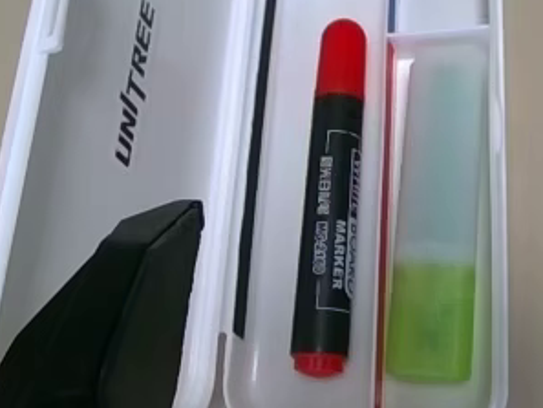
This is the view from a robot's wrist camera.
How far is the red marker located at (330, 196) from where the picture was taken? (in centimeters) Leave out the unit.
23.2
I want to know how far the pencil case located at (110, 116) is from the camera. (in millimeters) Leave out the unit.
208
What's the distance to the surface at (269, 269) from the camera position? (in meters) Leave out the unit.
0.242
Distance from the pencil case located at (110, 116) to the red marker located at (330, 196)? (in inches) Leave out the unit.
2.8
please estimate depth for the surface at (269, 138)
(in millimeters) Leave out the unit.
259
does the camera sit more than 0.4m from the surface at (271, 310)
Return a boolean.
false
